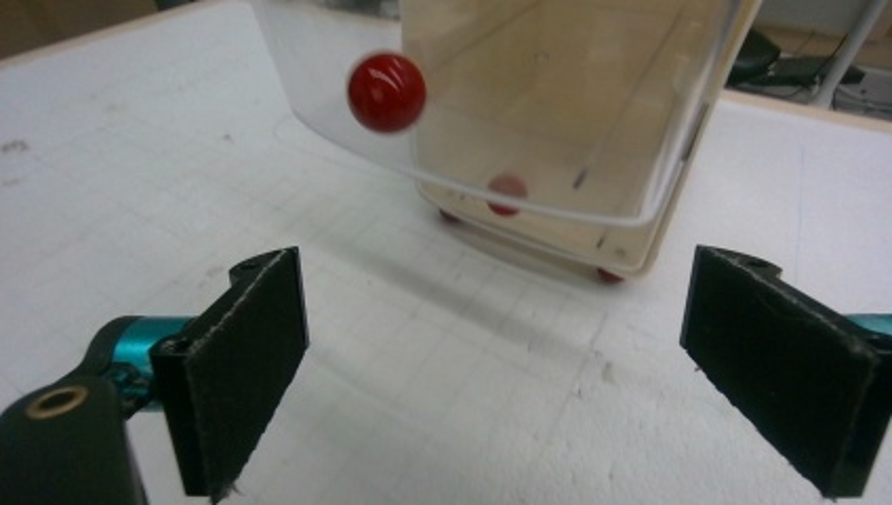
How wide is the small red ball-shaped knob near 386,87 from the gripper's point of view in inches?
Best guess: 0.7 in.
